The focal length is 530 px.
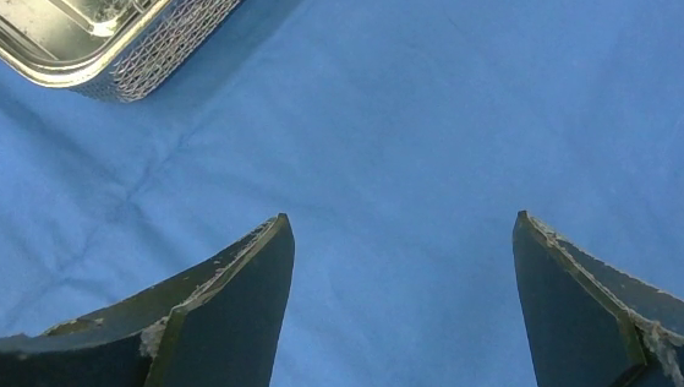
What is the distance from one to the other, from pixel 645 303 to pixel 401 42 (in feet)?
0.887

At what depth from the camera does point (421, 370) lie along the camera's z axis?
0.298 metres

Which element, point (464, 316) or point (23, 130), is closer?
point (464, 316)

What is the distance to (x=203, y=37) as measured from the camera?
1.053 ft

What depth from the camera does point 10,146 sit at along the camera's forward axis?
0.322 m

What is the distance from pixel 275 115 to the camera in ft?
1.054

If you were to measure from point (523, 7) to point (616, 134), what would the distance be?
3.96 inches

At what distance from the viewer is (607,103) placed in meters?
0.315

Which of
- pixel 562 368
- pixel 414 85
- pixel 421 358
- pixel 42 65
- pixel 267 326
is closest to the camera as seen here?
pixel 562 368

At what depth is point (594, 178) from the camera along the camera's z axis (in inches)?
12.17

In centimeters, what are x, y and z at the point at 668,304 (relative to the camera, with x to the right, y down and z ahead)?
(5.3, 1.8, 8.1)

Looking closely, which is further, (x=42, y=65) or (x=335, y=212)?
(x=335, y=212)

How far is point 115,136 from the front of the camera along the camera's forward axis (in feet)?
1.055

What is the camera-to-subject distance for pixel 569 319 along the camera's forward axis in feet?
0.313

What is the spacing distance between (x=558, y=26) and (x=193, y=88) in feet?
0.761

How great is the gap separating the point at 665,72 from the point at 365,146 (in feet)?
0.661

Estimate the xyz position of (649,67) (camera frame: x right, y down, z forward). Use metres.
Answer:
(0.199, -0.081, 0.318)

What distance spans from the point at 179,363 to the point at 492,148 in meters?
0.266

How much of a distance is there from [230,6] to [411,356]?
229 mm

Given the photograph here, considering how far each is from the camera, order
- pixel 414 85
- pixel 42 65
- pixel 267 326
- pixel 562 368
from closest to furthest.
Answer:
pixel 562 368 < pixel 267 326 < pixel 42 65 < pixel 414 85

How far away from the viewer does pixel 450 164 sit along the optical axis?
31.4 cm

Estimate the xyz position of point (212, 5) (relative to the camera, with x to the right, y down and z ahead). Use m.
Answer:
(-0.071, -0.104, 0.299)

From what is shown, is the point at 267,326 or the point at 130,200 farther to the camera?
the point at 130,200
